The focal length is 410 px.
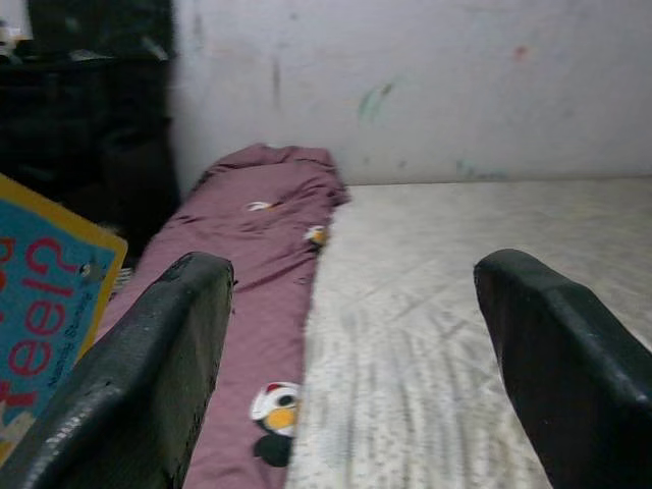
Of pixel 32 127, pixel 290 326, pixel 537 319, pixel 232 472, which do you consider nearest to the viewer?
pixel 537 319

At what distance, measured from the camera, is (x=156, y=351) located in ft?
0.198

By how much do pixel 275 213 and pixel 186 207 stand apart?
259 millimetres

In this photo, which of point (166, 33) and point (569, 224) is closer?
point (569, 224)

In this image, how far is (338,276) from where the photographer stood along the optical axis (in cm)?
88.2

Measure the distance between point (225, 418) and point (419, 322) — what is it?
36.0 cm

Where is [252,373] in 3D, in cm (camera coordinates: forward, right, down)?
(62.3, -11.3, 20.2)

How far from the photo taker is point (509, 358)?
86 millimetres

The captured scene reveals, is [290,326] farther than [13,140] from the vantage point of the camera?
No

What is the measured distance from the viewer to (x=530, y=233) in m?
0.983

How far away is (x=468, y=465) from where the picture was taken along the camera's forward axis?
49.1 cm

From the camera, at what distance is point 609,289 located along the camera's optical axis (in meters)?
0.774

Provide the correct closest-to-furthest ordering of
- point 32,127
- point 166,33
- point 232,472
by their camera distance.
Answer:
point 232,472 → point 32,127 → point 166,33

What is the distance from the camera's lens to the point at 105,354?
0.195 ft

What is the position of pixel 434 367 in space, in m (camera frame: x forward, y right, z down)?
(0.635, 0.166, 0.197)

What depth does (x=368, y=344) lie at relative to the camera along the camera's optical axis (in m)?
0.689

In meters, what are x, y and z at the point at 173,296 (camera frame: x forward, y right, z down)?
(0.071, -0.026, 0.010)

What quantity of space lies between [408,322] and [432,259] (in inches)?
8.92

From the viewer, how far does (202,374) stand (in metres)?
0.079

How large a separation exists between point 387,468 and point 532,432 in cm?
48.3

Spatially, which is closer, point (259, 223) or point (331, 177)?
point (259, 223)

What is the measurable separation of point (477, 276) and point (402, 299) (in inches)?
27.70

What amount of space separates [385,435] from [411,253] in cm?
48.2
